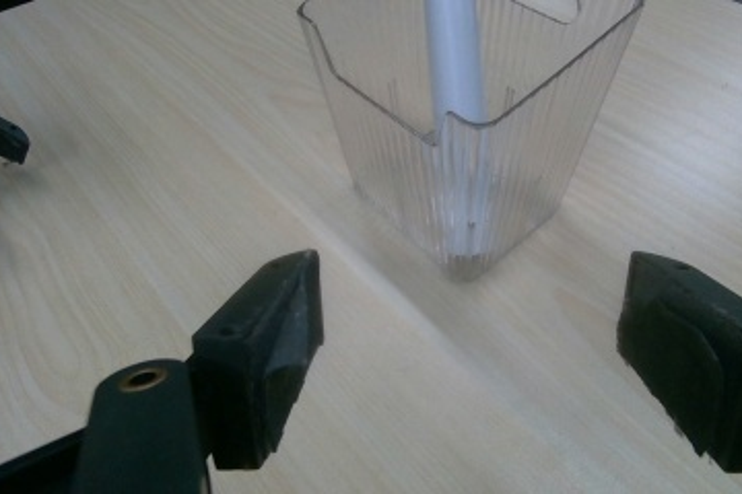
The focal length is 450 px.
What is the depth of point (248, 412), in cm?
6.7
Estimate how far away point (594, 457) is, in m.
0.184
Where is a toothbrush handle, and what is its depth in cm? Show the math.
Position in the image: (456, 60)
Endpoints: (431, 64), (479, 61)
Apparent size = √((479 − 431)² + (64 − 61)²) = 48 px
Real size ≈ 2.1 cm
Depth = focal length × real size ÷ apparent size = 450 × 2.1 ÷ 48 = 19.7 cm
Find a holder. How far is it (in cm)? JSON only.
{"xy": [468, 153], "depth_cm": 15.1}
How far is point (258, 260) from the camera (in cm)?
24.3
